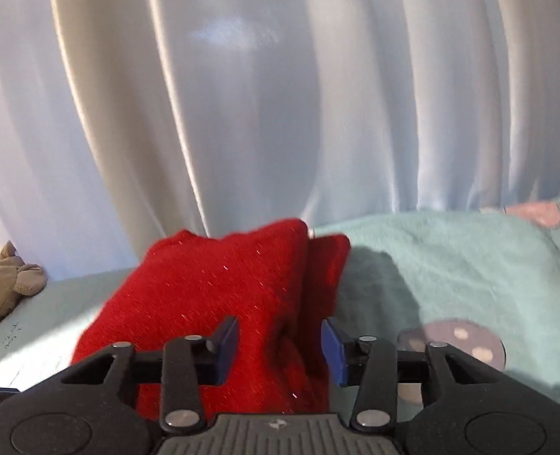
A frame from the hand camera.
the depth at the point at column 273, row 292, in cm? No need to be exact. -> 21
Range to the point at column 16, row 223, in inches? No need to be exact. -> 21
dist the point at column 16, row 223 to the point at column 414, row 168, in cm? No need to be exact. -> 79
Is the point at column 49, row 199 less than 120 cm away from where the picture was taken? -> Yes.
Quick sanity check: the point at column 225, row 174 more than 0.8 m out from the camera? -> No.
